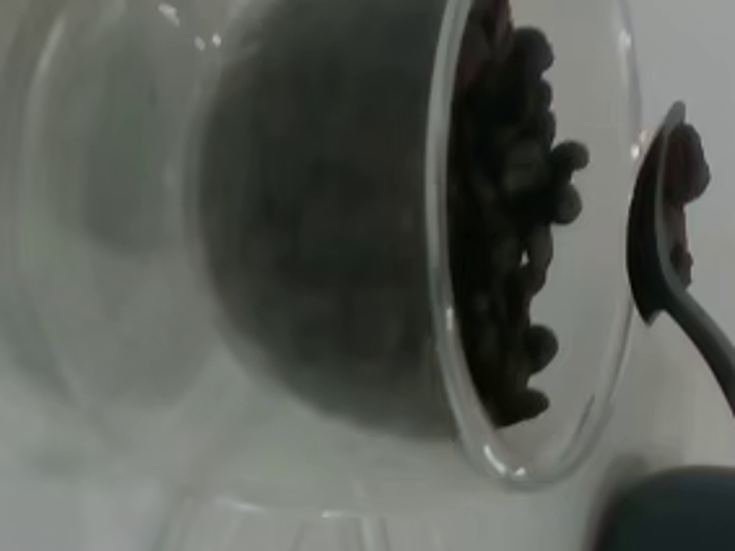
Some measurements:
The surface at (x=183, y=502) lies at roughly 30.3 cm from the camera.
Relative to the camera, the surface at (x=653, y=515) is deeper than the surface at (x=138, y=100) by 21.5 cm.
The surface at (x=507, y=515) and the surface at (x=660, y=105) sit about 19.2 cm from each other.
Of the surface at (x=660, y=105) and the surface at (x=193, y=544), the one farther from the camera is the surface at (x=660, y=105).
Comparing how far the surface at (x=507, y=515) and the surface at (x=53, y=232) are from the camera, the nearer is the surface at (x=53, y=232).
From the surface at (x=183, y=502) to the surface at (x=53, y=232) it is 6.4 cm.
